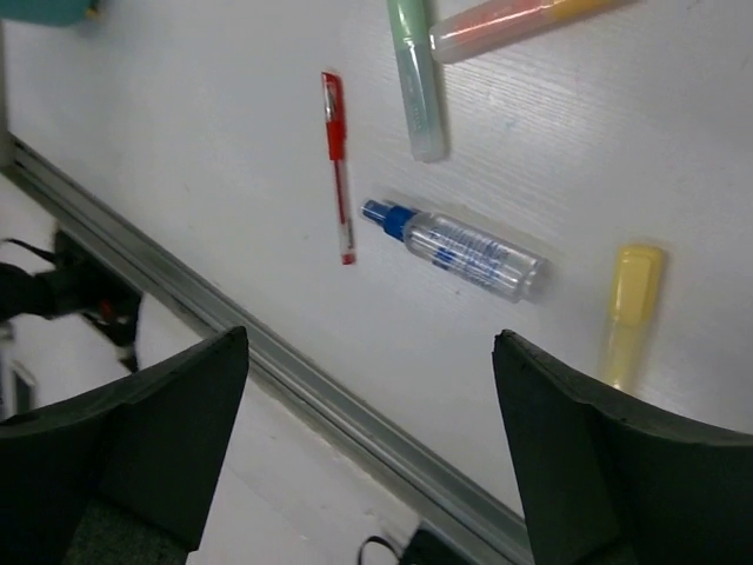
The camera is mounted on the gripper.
forward reach from the gripper tips to the red pen at (331, 81) - 256 mm.
the pastel green highlighter at (408, 24) lateral offset from the gripper axis - Right: 18 mm.
the red pen at (331, 81) horizontal side vs hand - Left.
the orange highlighter at (487, 26) sideways distance from gripper - Right: 65 mm.
fingers to the orange highlighter at (487, 26) forward along the gripper's pointing direction - 211 mm.
lateral correction for the metal rail at (487, 532) - Right.
